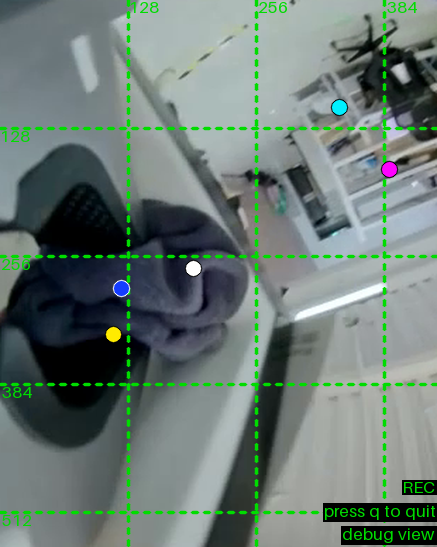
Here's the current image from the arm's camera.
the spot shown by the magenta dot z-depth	196.7 centimeters
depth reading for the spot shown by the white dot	9.1 centimeters
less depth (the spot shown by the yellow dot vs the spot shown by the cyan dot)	the spot shown by the yellow dot
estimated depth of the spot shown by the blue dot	8.4 centimeters
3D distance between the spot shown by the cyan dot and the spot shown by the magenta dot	95.4 centimeters
